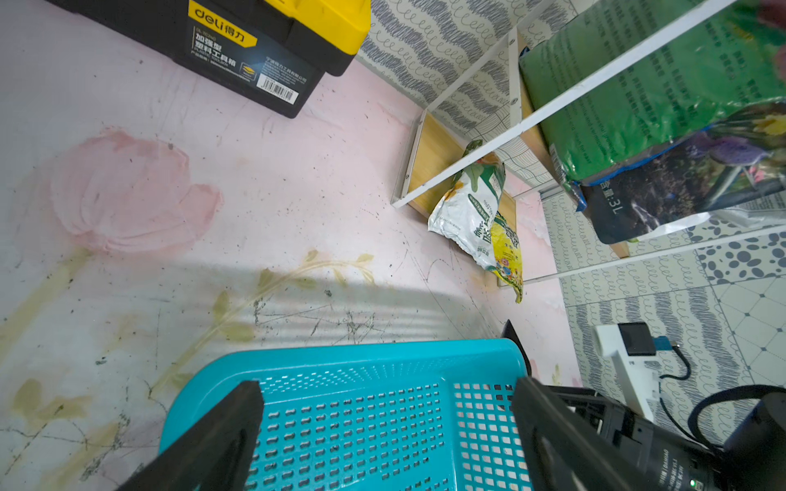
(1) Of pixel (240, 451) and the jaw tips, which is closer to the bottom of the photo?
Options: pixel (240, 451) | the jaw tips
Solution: pixel (240, 451)
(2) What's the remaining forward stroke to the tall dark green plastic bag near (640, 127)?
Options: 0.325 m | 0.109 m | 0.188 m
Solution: 0.188 m
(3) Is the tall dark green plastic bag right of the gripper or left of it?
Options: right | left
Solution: right
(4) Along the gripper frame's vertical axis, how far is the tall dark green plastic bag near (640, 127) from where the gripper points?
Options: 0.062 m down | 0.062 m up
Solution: 0.062 m up
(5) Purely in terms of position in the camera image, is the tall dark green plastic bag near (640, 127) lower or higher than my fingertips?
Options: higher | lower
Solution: higher
